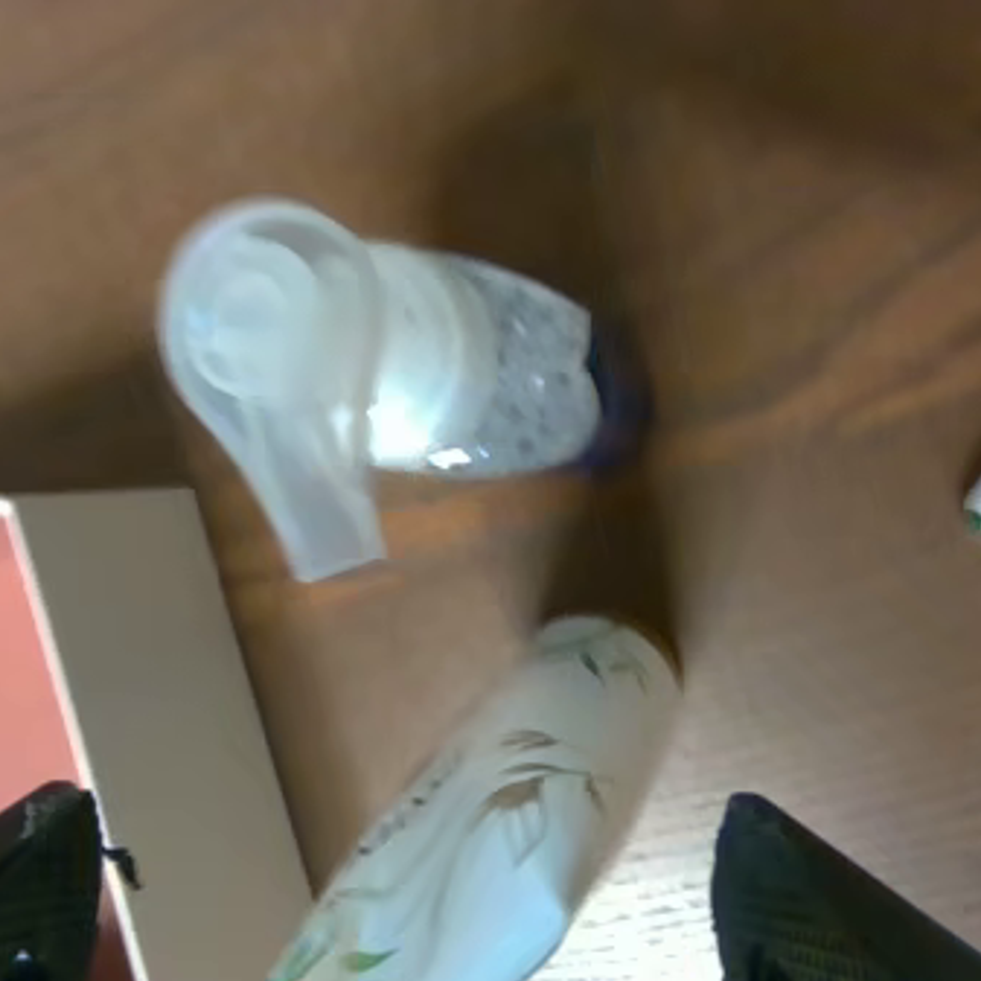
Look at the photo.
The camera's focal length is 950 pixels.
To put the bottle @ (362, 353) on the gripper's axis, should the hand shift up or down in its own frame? up
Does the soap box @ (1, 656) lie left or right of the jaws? left
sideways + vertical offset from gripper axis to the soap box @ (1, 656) left by 6.1in; down by 5.1in
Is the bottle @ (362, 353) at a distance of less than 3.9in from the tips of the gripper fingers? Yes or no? yes
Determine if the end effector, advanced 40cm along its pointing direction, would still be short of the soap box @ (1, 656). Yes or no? no
